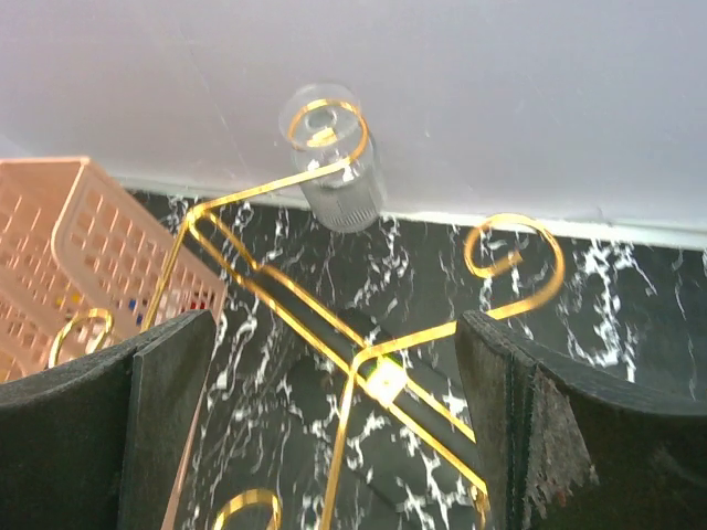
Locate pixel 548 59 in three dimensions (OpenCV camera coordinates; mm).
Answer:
(171, -185, 378)

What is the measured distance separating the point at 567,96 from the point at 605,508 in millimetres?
428

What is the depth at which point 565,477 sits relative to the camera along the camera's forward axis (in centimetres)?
7.3

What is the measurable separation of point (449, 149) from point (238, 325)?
33.9 centimetres

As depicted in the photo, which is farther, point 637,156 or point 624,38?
point 637,156

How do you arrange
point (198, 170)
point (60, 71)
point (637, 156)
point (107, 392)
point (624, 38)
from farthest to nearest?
point (198, 170), point (60, 71), point (637, 156), point (624, 38), point (107, 392)

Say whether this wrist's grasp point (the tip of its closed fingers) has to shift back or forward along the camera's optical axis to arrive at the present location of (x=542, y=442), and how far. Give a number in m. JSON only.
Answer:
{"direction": "back", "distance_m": 0.068}

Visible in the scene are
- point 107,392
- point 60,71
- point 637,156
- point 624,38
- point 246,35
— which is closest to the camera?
point 107,392

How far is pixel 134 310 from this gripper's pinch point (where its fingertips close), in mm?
319

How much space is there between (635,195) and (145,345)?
571mm

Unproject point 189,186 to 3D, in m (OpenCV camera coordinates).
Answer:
(-0.254, -0.128, 0.668)

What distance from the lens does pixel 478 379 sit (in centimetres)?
12.1

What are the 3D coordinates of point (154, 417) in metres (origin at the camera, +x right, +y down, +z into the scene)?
(-0.048, 0.036, 0.103)

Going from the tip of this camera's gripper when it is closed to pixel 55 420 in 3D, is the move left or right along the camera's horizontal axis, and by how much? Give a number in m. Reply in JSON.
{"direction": "left", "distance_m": 0.040}

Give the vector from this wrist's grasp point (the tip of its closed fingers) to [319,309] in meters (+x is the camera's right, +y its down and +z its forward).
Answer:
(-0.034, 0.033, 0.384)

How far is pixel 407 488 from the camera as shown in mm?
439

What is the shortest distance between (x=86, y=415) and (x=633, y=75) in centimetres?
45.9

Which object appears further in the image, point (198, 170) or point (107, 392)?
point (198, 170)

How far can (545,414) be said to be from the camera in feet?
0.263

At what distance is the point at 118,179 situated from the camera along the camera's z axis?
0.695 meters

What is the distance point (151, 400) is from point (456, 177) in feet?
1.618

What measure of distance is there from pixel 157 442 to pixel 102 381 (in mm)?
29

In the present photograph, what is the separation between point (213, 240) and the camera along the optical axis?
24.37 inches

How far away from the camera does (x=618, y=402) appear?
65 millimetres

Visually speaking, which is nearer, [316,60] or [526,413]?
[526,413]

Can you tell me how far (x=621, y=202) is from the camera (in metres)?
0.527

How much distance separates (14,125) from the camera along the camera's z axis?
0.644m
